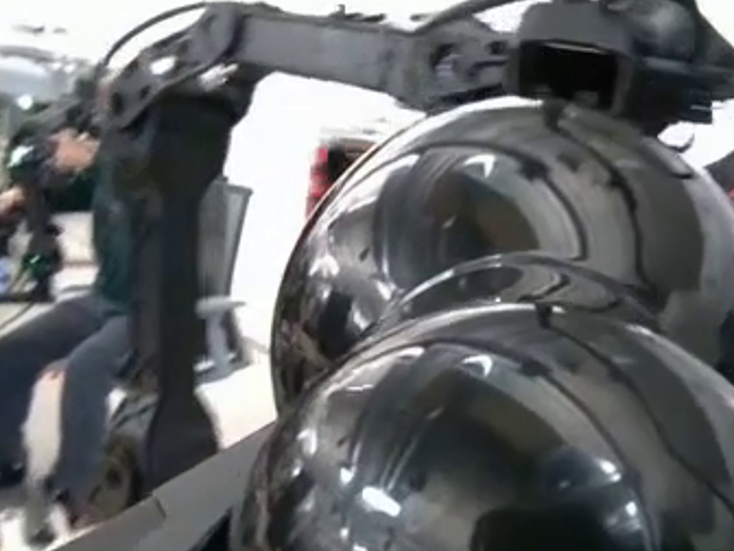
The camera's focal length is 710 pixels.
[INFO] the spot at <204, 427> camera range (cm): 55.0
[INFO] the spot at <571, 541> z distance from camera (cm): 5.8
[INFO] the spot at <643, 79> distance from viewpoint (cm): 30.2
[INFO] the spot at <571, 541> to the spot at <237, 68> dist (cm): 46.3
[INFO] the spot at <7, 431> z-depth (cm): 255.1
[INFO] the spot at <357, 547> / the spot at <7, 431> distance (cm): 281.7
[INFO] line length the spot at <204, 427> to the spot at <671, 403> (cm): 51.8
